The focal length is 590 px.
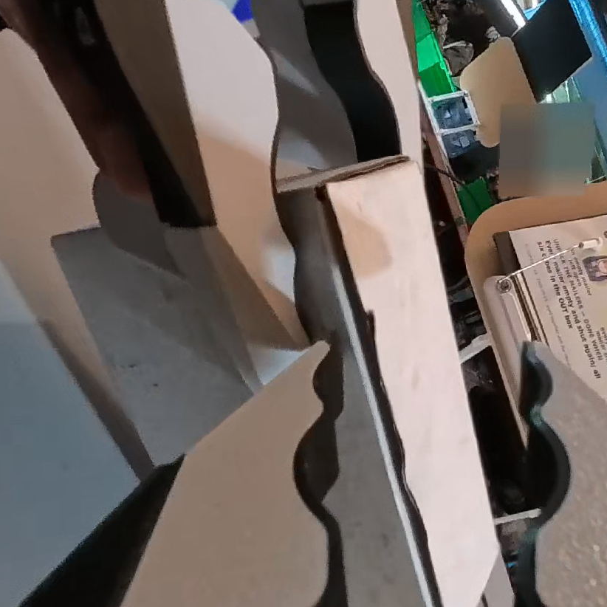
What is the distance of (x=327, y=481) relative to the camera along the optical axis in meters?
0.10

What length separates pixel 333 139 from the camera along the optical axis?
0.20m

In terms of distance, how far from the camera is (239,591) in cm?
7.1

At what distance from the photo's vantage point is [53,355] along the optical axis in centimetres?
23.3

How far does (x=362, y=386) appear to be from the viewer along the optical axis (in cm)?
15.6

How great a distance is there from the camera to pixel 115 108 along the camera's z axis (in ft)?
0.41

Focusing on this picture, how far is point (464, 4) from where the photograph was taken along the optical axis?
3.22 meters

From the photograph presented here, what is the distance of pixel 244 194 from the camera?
14.0cm

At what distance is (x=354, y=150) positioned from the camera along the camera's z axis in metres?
0.20
